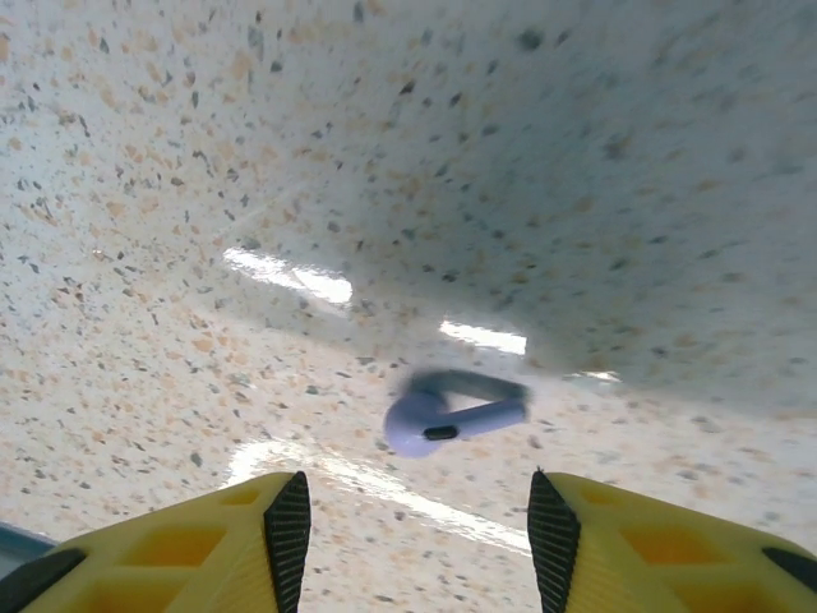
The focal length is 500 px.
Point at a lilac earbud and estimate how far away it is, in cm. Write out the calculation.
Pixel: (421, 420)
Endpoints: (384, 423), (513, 423)
Apparent size = 513 - 384 = 129 px
Actual size ≈ 3.0 cm
Distance from the camera = focal length · actual size / apparent size = 500 · 3.0 / 129 = 11.6 cm
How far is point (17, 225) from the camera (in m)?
0.12
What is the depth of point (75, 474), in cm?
16.0
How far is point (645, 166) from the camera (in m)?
0.09
